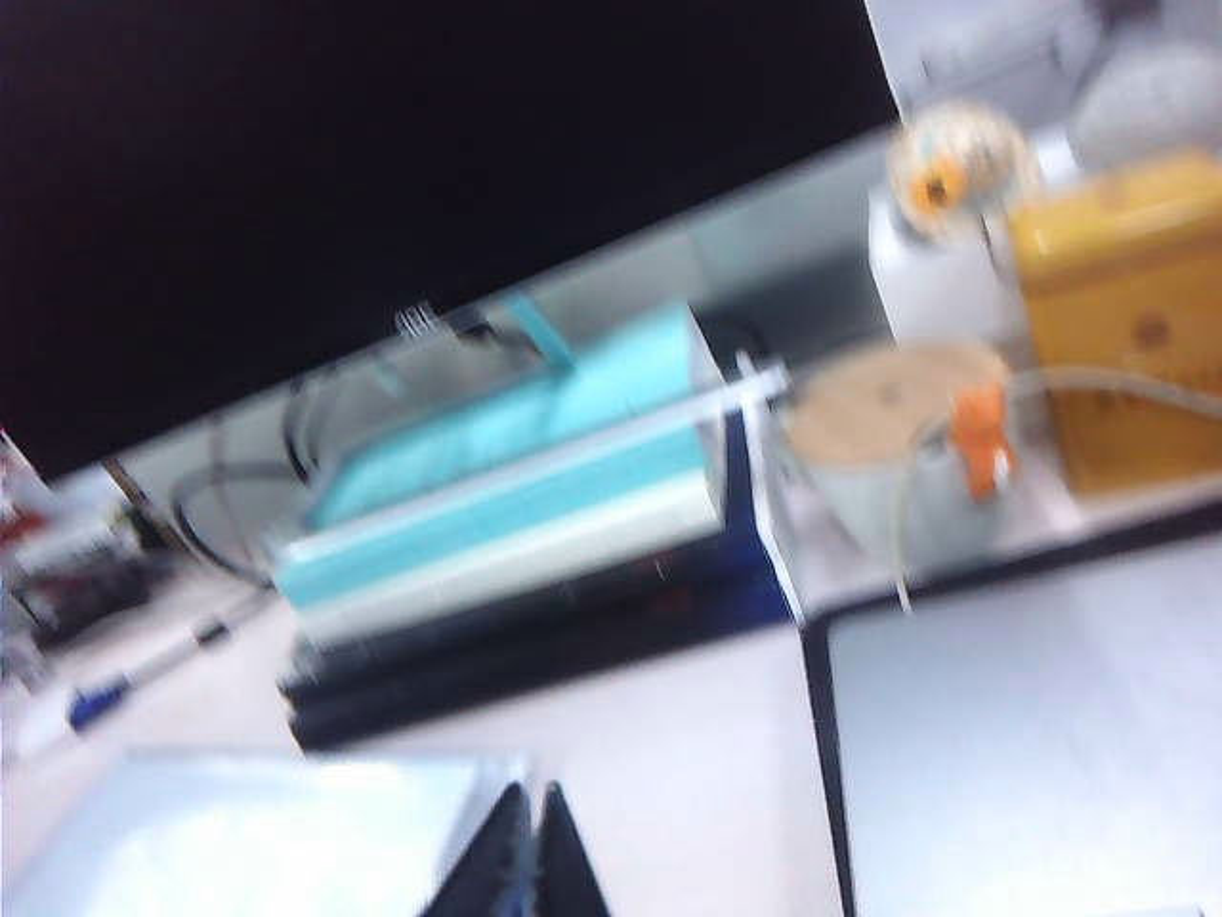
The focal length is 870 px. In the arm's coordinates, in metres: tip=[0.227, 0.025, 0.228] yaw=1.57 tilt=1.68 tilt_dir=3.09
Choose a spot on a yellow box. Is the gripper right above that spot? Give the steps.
Yellow box: pixel (1117, 258)
Where the gripper would land: below the image
Gap right in the image ≈ 0.184 m
Gap up in the image ≈ 0.287 m
Image right, in the arm's axes = (cos(yaw), sin(yaw)) = (cos(1.57), sin(1.57)) = (0.001, 1.000)
Image up, in the arm's axes = (-sin(yaw), cos(yaw)) = (-1.000, 0.001)
Move = gap right * image right + gap up * image up = 0.184 * (0.001, 1.000) + 0.287 * (-1.000, 0.001) = (-0.287, 0.184) m
New position = tip + move = (0.227, 0.025) + (-0.287, 0.184) = (-0.060, 0.209) m
Distance to move = sqrt((-0.287)^2 + 0.184^2) = 0.341 m
Lined up (within 0.02 m)? 0.341 >= 0.02, so no
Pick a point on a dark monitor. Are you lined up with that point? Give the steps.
Dark monitor: pixel (239, 180)
Where the gripper would land: below the image
Gap right in the image ≈ -0.169 m
Gap up in the image ≈ 0.383 m
Image right, in the arm's axes = (cos(yaw), sin(yaw)) = (cos(1.57), sin(1.57)) = (0.001, 1.000)
Image up, in the arm's axes = (-sin(yaw), cos(yaw)) = (-1.000, 0.001)
Move = gap right * image right + gap up * image up = -0.169 * (0.001, 1.000) + 0.383 * (-1.000, 0.001) = (-0.383, -0.169) m
New position = tip + move = (0.227, 0.025) + (-0.383, -0.169) = (-0.156, -0.144) m
Distance to move = sqrt((-0.383)^2 + (-0.169)^2) = 0.419 m
Lined up (within 0.02 m)? 0.419 >= 0.02, so no
